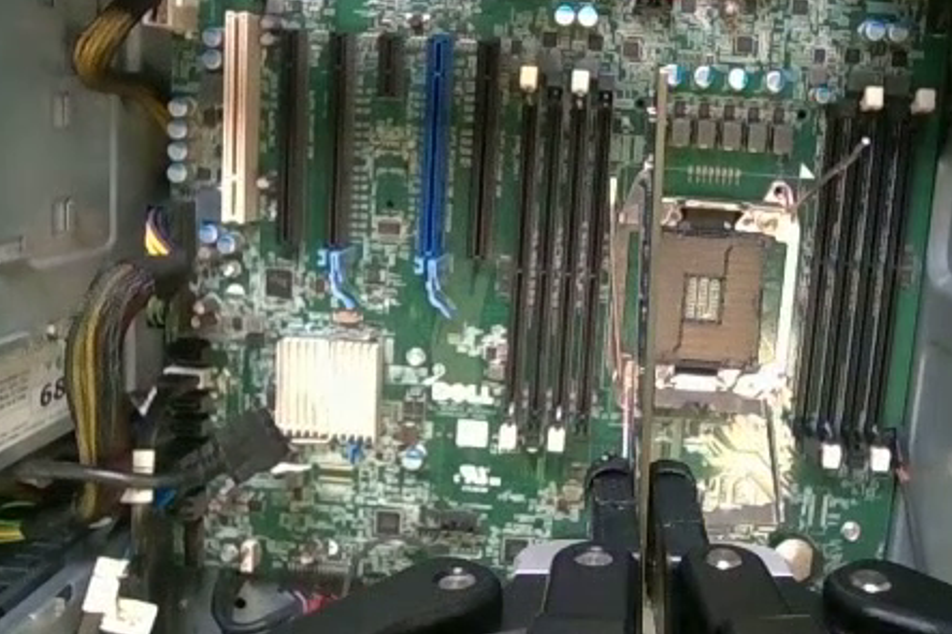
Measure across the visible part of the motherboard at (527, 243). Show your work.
Physical size ≈ 30.6 cm
Opposite edges: (197, 249), (925, 236)
Size in the image = √((925 - 197)² + (249 - 236)²) = 728 px
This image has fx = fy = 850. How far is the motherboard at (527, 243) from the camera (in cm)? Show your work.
Depth = focal length · physical size / size in the image = 850 · 30.6 / 728 = 35.7 cm
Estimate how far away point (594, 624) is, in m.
0.092
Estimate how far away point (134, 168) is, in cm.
34.5
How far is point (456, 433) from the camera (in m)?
0.372
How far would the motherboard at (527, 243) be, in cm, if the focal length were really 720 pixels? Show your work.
Depth = focal length · physical size / size in the image = 720 · 30.6 / 728 = 30.3 cm
